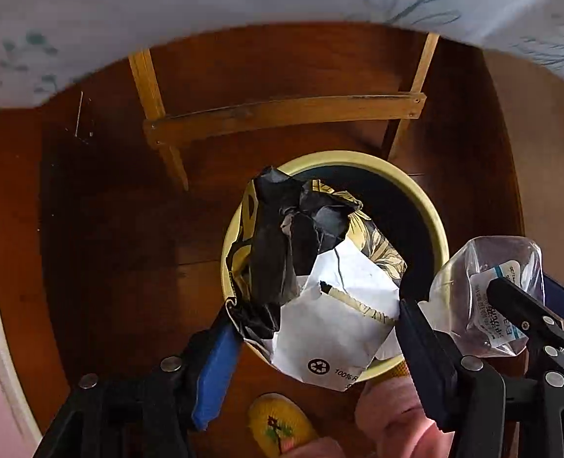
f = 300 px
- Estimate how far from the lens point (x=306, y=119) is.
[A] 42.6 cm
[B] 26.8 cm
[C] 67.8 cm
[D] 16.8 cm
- [A] 42.6 cm
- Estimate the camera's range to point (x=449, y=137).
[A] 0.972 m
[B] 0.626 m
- [B] 0.626 m
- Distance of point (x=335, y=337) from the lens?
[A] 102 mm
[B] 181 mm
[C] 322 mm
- [A] 102 mm
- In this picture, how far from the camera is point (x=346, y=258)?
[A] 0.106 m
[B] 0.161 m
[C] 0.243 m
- [A] 0.106 m
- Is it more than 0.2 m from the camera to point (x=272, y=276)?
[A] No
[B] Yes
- [A] No
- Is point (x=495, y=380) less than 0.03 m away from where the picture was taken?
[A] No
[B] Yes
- [A] No
